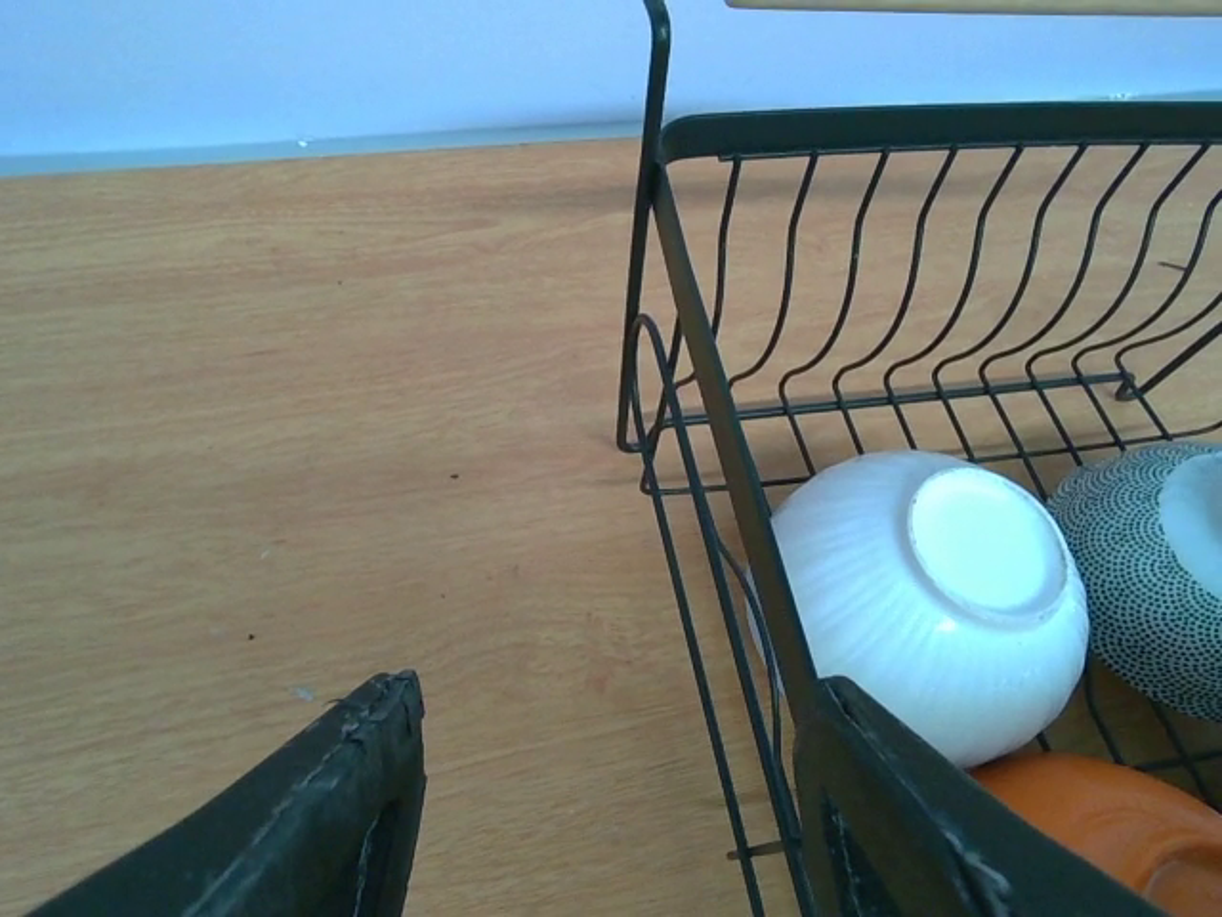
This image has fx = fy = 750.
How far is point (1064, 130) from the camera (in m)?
0.252
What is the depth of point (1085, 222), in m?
0.473
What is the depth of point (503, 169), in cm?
44.3
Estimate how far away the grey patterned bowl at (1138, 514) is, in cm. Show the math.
Real size ≈ 9.2 cm
Edge pixels: (1135, 449), (1135, 686)
Size in the image = 686 − 449 = 237 px
Distance = focal length × real size / size in the image = 750 × 9.2 / 237 = 29.1 cm
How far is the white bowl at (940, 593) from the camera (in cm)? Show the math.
Real size ≈ 10.5 cm
Edge pixels: (886, 453), (996, 756)
Size in the image = √((996 − 886)² + (756 − 453)²) = 322 px
Distance = focal length × real size / size in the image = 750 × 10.5 / 322 = 24.5 cm
